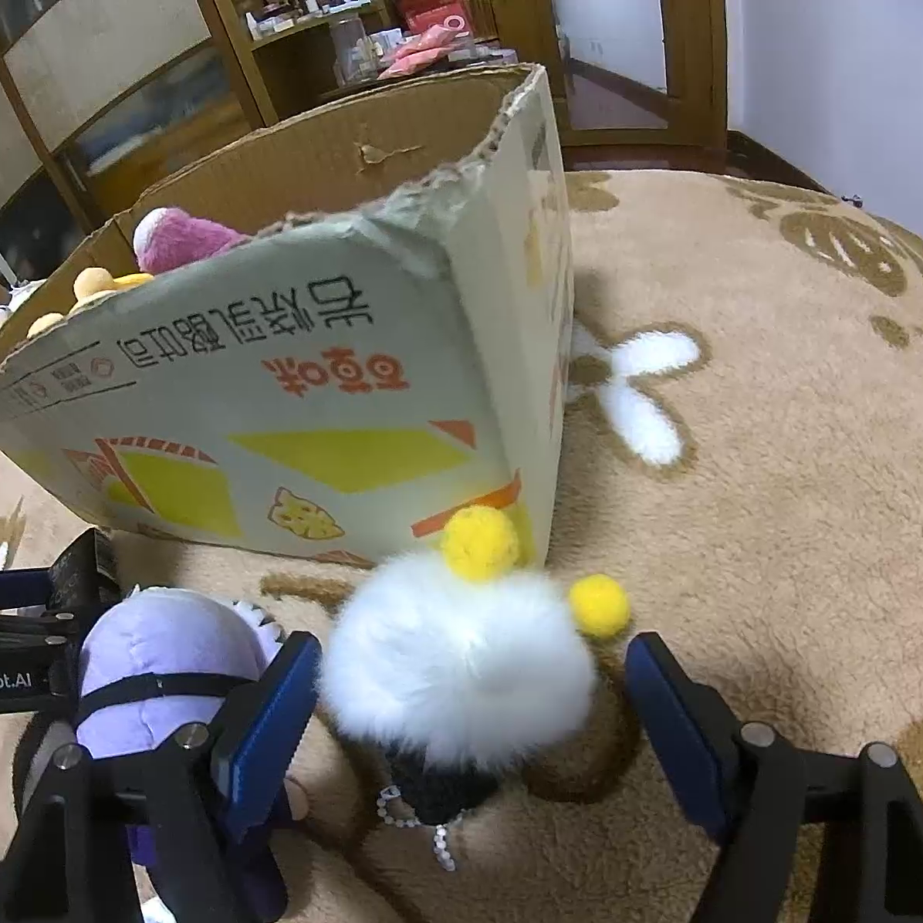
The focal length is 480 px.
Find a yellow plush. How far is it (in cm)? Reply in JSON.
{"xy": [478, 538], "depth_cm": 9.4}
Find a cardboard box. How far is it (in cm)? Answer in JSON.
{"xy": [337, 381], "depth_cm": 7.4}
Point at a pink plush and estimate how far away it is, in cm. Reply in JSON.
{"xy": [170, 238], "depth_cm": 12.5}
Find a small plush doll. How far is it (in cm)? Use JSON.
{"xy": [458, 660], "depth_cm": 8.4}
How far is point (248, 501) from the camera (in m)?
0.12
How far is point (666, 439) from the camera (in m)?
0.15
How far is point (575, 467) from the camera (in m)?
0.15
